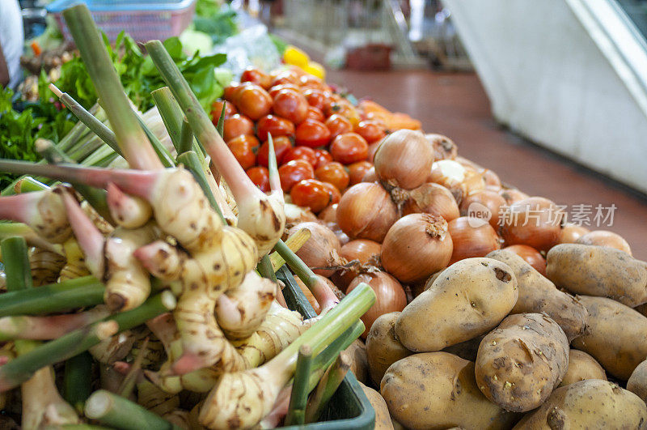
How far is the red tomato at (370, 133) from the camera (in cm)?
111.2
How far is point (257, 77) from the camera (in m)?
1.17
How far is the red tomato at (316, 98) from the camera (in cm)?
114.2
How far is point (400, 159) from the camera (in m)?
0.84
